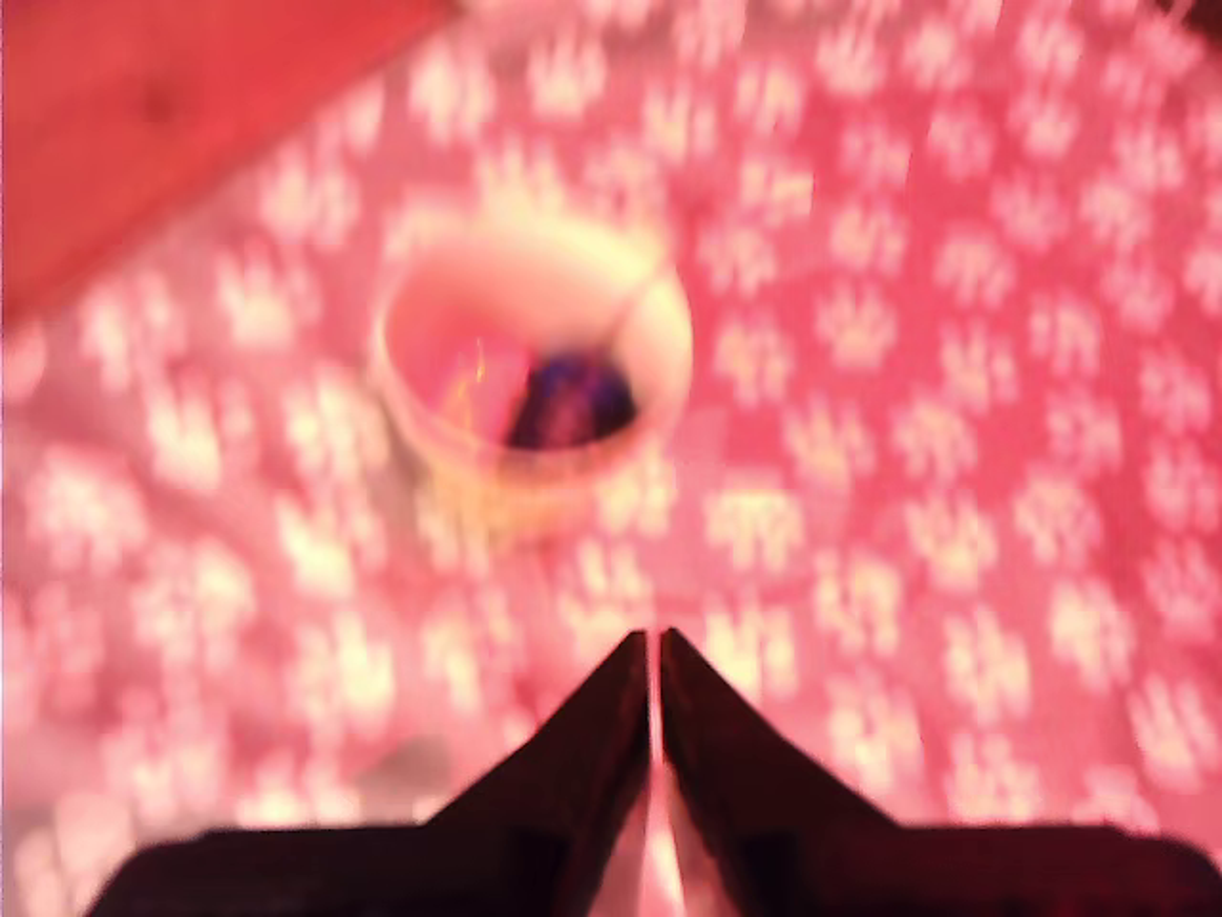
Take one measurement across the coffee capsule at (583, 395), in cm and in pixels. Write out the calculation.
Real size ≈ 3.9 cm
Edge pixels: (515, 414), (629, 383)
Apparent size = √((629 - 515)² + (414 - 383)²) = 118 px
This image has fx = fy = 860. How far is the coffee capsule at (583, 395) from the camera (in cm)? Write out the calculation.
Distance from the camera = focal length · real size / apparent size = 860 · 3.9 / 118 = 28.4 cm
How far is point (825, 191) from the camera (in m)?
0.351
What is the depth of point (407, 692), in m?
0.260
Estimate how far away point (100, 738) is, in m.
0.243
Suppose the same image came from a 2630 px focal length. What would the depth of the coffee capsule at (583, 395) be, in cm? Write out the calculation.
Distance from the camera = focal length · real size / apparent size = 2630 · 3.9 / 118 = 86.9 cm
